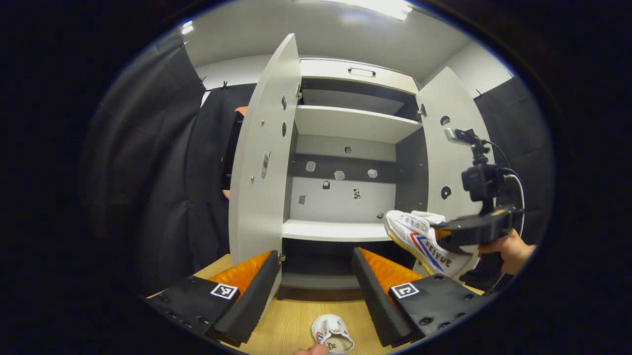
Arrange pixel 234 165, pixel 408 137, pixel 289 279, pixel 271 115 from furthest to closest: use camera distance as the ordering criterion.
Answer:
pixel 408 137, pixel 289 279, pixel 271 115, pixel 234 165

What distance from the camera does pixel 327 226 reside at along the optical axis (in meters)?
0.558

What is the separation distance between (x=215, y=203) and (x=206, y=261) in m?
0.486

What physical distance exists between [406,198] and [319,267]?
46.4 cm

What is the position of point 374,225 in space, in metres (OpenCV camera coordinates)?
(0.250, 0.220, 0.607)

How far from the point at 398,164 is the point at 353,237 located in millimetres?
488

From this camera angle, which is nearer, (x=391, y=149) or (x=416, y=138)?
(x=416, y=138)

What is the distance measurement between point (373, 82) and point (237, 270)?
72.3cm

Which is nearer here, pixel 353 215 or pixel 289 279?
pixel 289 279

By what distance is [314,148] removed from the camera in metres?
0.725

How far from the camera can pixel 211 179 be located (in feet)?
2.943

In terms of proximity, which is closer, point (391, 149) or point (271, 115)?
point (271, 115)

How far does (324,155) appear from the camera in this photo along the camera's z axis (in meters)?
0.722

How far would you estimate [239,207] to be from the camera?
170 millimetres

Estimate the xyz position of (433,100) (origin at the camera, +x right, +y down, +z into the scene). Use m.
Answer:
(0.414, -0.313, 0.363)

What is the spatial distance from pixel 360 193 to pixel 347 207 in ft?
0.307

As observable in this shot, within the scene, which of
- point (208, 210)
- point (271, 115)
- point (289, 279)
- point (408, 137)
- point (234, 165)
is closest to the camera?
point (234, 165)

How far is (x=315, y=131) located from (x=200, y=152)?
2.569 feet

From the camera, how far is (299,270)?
461 millimetres

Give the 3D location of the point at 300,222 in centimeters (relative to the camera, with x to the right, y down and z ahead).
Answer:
(-5.6, 19.2, 59.7)

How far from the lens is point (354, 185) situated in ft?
2.323

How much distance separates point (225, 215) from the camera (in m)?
0.904

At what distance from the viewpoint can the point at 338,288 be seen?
0.364 metres
